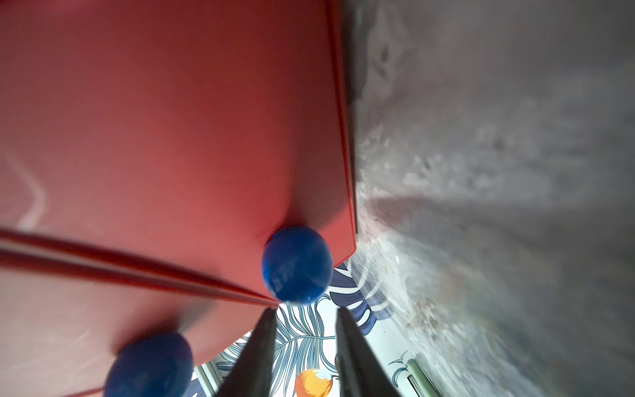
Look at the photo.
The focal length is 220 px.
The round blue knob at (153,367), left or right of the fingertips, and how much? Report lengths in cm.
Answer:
left by 6
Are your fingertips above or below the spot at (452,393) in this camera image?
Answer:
above
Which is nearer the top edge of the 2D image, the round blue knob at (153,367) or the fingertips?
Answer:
the fingertips
